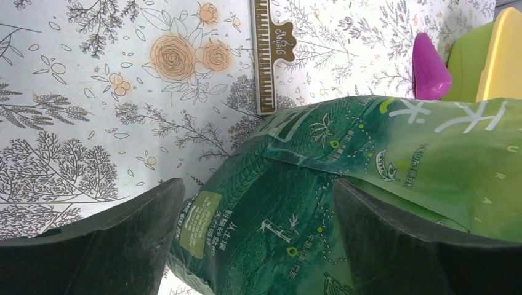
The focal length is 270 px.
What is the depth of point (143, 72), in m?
0.221
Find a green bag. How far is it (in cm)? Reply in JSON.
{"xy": [426, 153], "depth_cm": 13.8}
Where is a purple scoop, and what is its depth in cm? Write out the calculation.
Location: (432, 75)
Edges: (413, 67), (444, 65)
Size in the image = √((444 − 413)² + (67 − 65)²) = 31 px
True size ≈ 4.9 cm
Distance = focal length × true size / size in the image = 270 × 4.9 / 31 = 42.7 cm
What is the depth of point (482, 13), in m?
0.597
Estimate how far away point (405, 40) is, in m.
0.433
